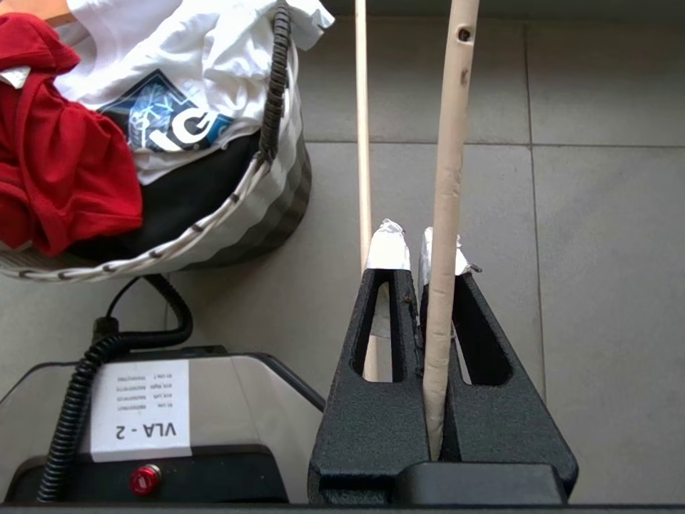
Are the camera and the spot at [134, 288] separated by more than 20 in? Yes.
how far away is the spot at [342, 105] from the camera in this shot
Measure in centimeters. 78.9 cm.
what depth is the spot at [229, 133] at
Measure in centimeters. 43.9 cm.
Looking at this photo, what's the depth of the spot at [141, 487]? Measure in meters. 0.471 m.
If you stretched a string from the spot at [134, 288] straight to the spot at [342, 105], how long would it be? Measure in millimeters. 451 mm.
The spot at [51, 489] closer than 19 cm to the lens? No.
